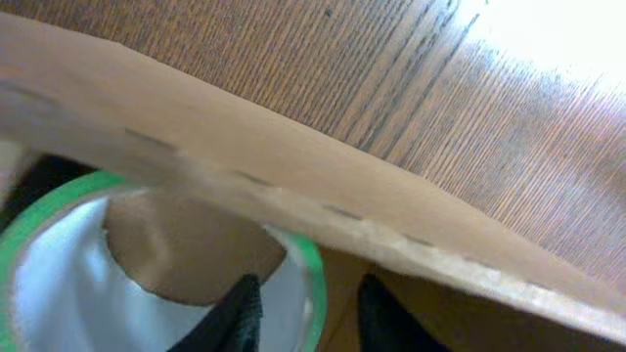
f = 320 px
the green tape roll at x=44, y=211 side relative to gripper (left/right):
left
the green tape roll at x=44, y=211 distance along gripper axis:
1.2 centimetres
